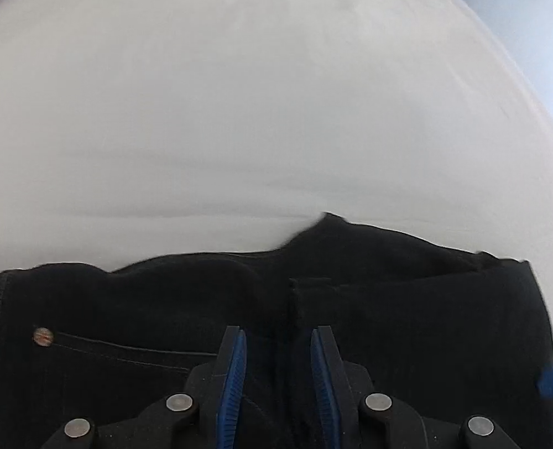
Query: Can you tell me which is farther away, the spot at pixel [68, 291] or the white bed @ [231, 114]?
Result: My answer is the white bed @ [231, 114].
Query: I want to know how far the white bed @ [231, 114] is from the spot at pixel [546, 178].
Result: I get 42.2 cm.
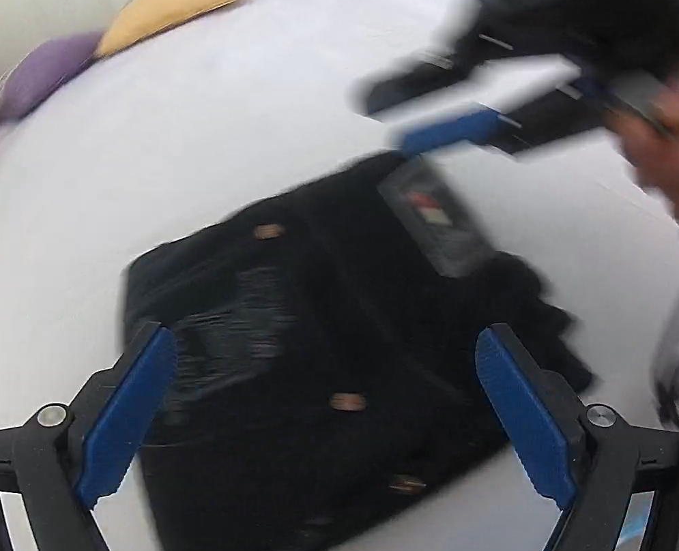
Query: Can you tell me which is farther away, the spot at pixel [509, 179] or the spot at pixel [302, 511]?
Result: My answer is the spot at pixel [509, 179].
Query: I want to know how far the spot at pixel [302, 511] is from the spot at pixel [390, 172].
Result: I get 17.3 cm.
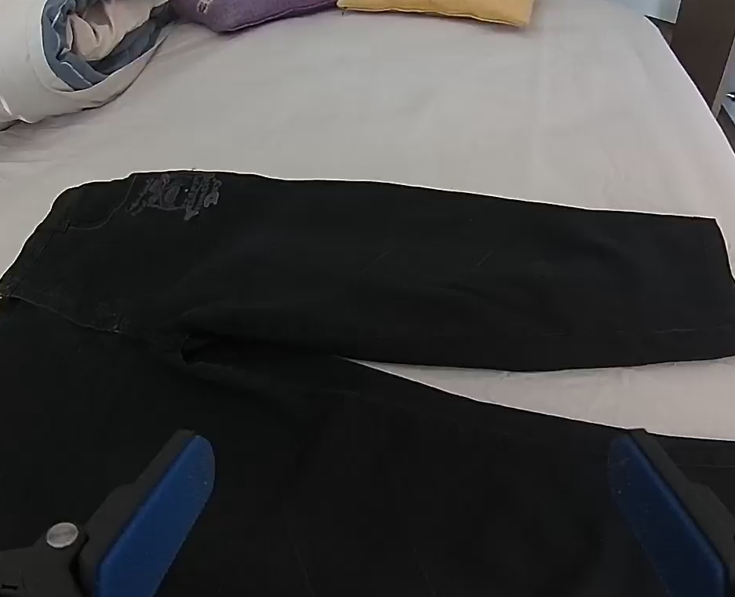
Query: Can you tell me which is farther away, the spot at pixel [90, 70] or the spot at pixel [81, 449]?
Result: My answer is the spot at pixel [90, 70].
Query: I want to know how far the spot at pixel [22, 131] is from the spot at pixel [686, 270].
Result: I get 103.8 cm.
